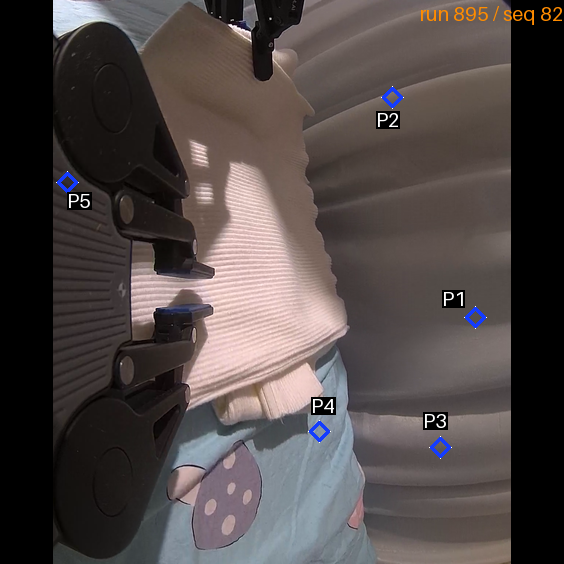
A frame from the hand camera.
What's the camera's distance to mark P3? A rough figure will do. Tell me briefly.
Approximately 0.30 metres.
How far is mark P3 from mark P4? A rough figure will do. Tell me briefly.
Somewhere around 0.21 metres.
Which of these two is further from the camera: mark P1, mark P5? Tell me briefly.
Mark P1, I'd say.
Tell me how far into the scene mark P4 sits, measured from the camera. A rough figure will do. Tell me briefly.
It's about 0.27 metres away.
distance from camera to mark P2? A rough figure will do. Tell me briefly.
The camera is 0.32 metres from mark P2.
